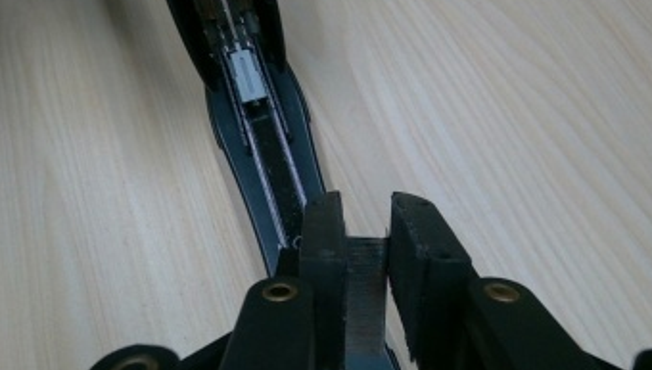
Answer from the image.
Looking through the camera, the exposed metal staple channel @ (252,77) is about 20 cm away.
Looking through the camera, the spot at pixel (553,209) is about 22 cm away.
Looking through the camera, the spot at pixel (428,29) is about 26 cm away.
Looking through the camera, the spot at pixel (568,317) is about 20 cm away.
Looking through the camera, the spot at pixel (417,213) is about 9 cm away.
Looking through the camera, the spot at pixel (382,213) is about 22 cm away.
